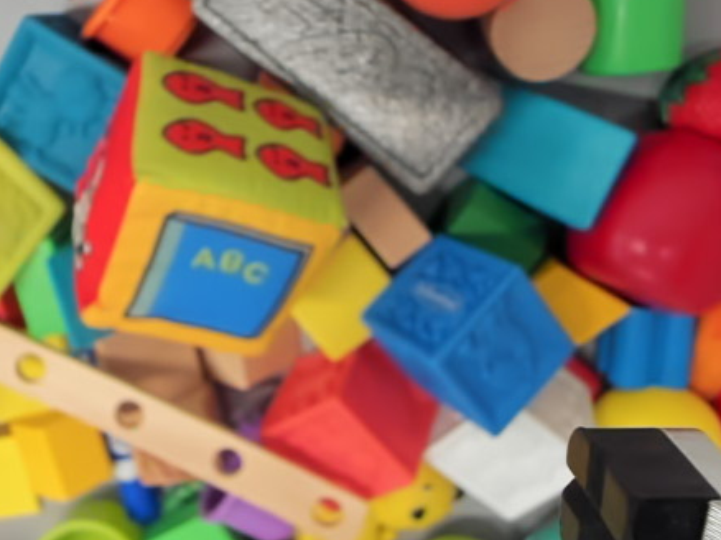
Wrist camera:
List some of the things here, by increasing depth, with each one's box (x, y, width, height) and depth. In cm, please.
- red marker: [163, 119, 82, 41], 28.1 cm
- red marker: [257, 145, 74, 41], 29.1 cm
- red marker: [163, 71, 81, 39], 29.8 cm
- red marker: [254, 99, 69, 39], 31.0 cm
- blue rubber block: [364, 235, 209, 200], 32.7 cm
- blue rubber block: [463, 89, 174, 141], 35.4 cm
- green rubber block: [443, 179, 105, 94], 36.8 cm
- yellow rubber block: [532, 260, 98, 86], 37.6 cm
- blue rubber block: [596, 308, 102, 81], 38.5 cm
- yellow rubber block: [10, 412, 104, 88], 40.5 cm

